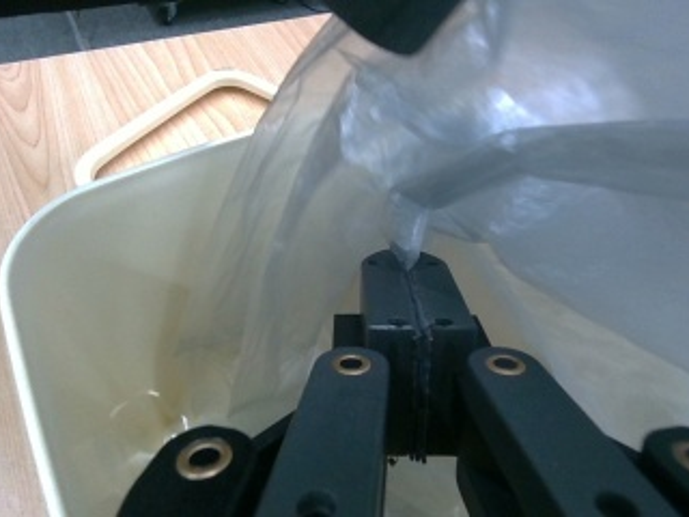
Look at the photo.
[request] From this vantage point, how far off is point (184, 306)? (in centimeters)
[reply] roughly 17.7 cm
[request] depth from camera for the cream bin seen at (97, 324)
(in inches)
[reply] roughly 5.9 in
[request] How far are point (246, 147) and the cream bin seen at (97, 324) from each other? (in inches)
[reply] roughly 2.9 in
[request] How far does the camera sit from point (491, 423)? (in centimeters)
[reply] roughly 6.1 cm
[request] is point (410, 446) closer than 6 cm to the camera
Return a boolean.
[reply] false
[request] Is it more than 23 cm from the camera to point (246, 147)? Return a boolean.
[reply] false
